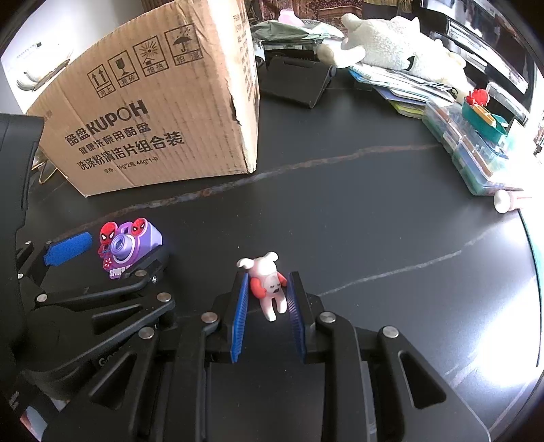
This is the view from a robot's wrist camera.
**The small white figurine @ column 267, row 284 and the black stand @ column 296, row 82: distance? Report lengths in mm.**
254 mm.

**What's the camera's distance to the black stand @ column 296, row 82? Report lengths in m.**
0.233 m.

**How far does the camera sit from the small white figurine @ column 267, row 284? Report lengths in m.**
0.114 m.

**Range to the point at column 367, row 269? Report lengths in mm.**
128 mm.

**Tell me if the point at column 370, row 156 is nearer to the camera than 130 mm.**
No.

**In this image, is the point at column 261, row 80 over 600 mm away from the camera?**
No.

